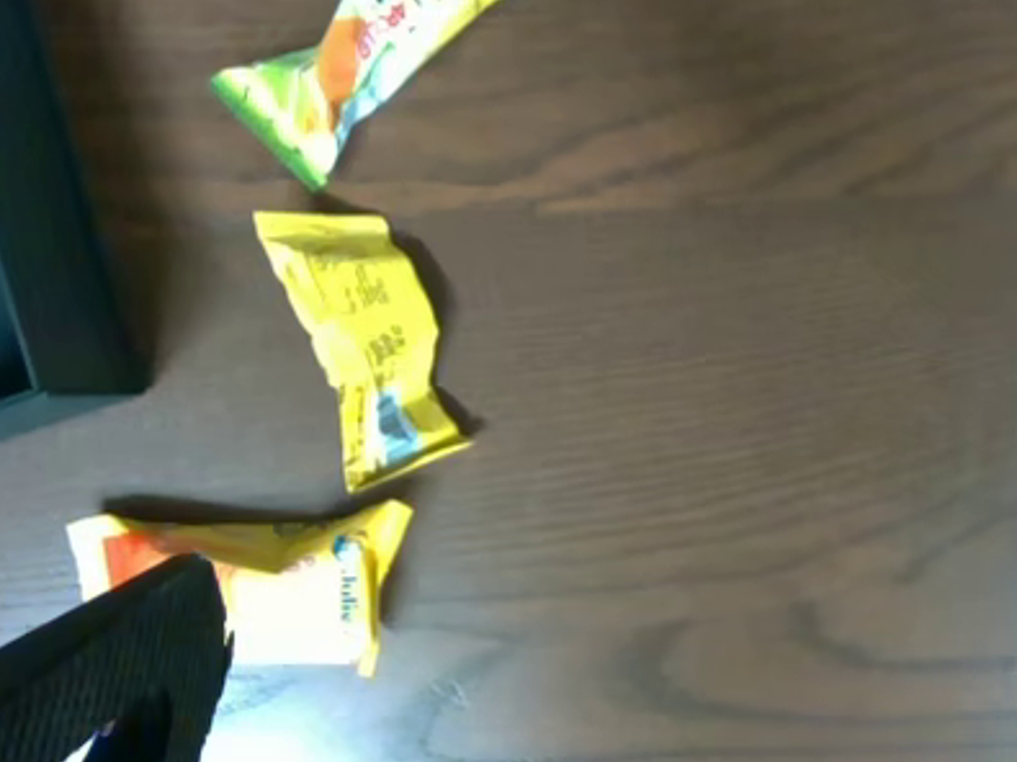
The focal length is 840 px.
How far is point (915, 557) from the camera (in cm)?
37.9
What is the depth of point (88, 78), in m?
0.338
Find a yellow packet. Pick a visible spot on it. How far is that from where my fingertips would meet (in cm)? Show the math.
Where the fingertips would meet: at (613, 616), depth ≈ 9.5 cm
Yellow packet: at (346, 271), depth ≈ 31.9 cm
Ahead = object depth − fingertip depth = 31.9 − 9.5 = 22.4 cm
Right of the fingertips ≈ -10.3 cm
Down from the fingertips ≈ -4.9 cm
Total distance = √(ahead² + right² + down²) = √(22.4² + (-10.3)² + (-4.9)²) = 25.1 cm
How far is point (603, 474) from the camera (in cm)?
35.9
